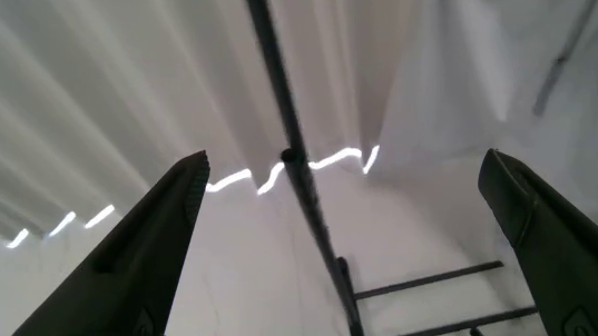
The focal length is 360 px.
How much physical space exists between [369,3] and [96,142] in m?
0.94

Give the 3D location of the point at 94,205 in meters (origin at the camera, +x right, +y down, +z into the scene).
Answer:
(-0.780, 0.143, 1.409)

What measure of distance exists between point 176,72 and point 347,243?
737 millimetres

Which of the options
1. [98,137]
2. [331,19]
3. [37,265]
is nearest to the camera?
[331,19]

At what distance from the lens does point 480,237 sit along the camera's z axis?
1084 millimetres

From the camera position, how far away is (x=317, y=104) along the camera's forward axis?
121.4 cm

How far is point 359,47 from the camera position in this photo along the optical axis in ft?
3.47

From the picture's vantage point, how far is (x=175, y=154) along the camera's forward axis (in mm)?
1305

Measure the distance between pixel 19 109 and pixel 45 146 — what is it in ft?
0.48

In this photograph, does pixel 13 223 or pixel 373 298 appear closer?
pixel 373 298

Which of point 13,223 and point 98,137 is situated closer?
point 98,137

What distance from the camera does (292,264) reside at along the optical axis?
46.16 inches

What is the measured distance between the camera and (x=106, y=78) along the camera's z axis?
105.2cm

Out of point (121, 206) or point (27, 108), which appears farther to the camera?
point (121, 206)

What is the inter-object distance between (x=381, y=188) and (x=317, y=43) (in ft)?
1.77

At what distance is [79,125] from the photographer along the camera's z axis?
1.12 meters

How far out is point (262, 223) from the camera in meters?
1.29

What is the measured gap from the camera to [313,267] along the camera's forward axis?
3.769 feet

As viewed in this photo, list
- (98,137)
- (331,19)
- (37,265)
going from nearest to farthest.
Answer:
(331,19) → (98,137) → (37,265)

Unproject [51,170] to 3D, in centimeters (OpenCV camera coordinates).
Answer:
(-83.2, 1.0, 124.9)

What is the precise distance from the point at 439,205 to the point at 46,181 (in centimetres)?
135.1

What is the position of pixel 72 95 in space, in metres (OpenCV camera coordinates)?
(-0.632, -0.205, 1.037)

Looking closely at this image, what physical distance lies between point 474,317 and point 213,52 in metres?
1.02
